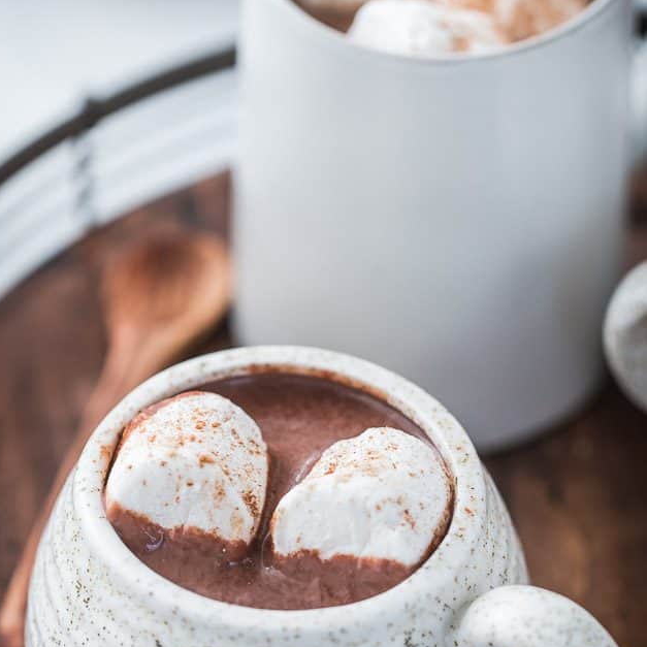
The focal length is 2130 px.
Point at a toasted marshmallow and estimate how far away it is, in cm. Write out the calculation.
Position in the image: (366, 502)
Endpoints: (271, 527), (447, 478)
Apparent size = sqrt((447 - 271)**2 + (527 - 478)**2) = 183 px
Physical size ~ 3.5 cm
Distance = focal length * physical size / apparent size = 2130 * 3.5 / 183 = 40.7 cm
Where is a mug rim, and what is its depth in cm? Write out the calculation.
Position in the image: (280, 618)
Endpoints: (75, 491), (485, 491)
Apparent size = 485 - 75 = 410 px
Physical size ~ 8.1 cm
Distance = focal length * physical size / apparent size = 2130 * 8.1 / 410 = 42.1 cm
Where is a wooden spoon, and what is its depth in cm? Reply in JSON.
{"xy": [137, 349], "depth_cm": 56.1}
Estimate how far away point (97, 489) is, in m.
0.42
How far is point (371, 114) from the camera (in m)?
0.49
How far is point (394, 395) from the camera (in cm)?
44.5
